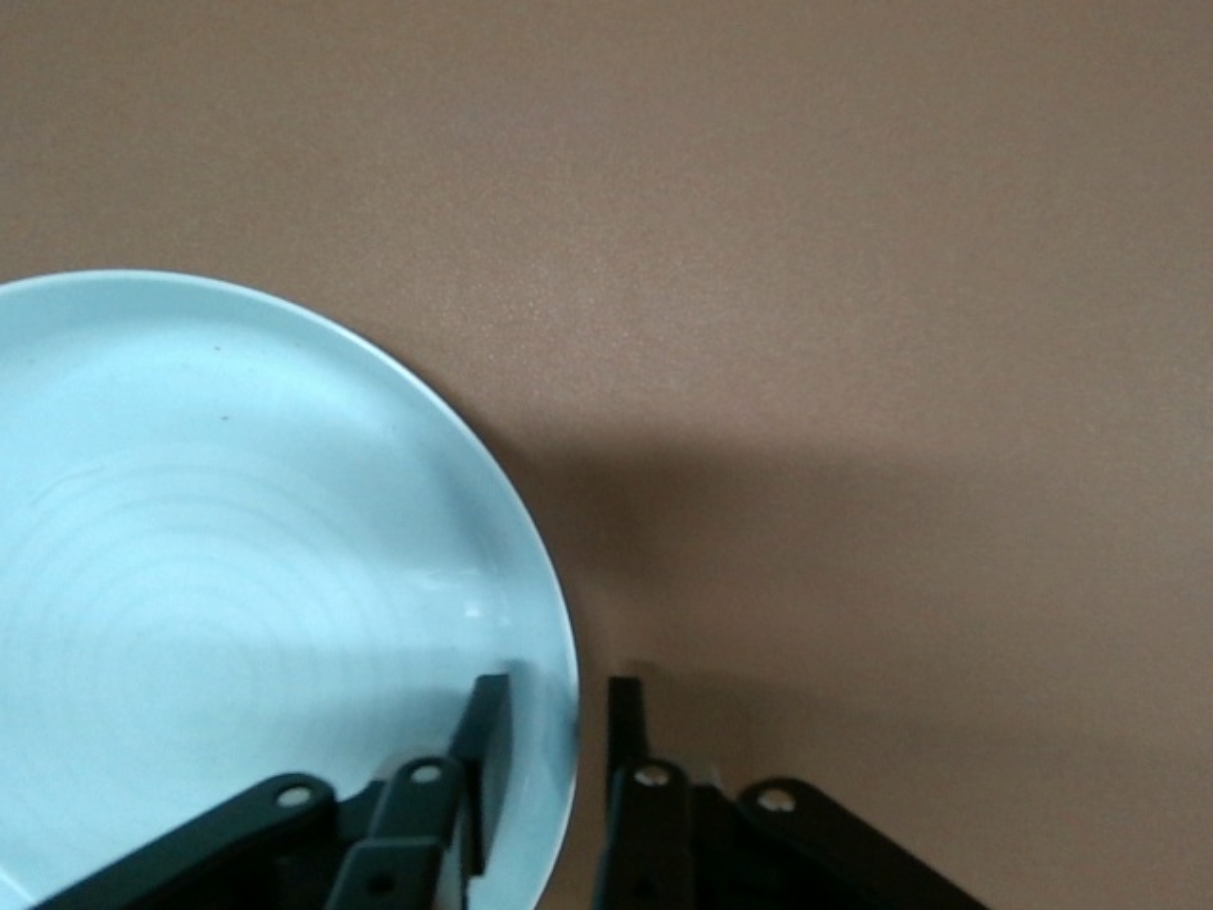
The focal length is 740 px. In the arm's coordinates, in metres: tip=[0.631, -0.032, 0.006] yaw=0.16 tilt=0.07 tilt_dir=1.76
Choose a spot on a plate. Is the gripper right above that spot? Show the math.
Plate: pixel (271, 560)
Where the gripper would land: (562, 724)
Gap right in the picture: about -0.066 m
Gap up in the picture: about 0.037 m
Picture right, in the arm's axes = (cos(yaw), sin(yaw)) = (cos(0.16), sin(0.16)) = (0.987, 0.159)
Picture up, in the arm's axes = (-sin(yaw), cos(yaw)) = (-0.159, 0.987)
Move = gap right * picture right + gap up * picture up = -0.066 * (0.987, 0.159) + 0.037 * (-0.159, 0.987) = (-0.071, 0.026) m
Target = tip + move = (0.631, -0.032) + (-0.071, 0.026) = (0.560, -0.006) m
Length of the move = sqrt((-0.071)^2 + 0.026^2) = 0.076 m
Lined up (within 0.02 m)? 0.076 >= 0.02, so no
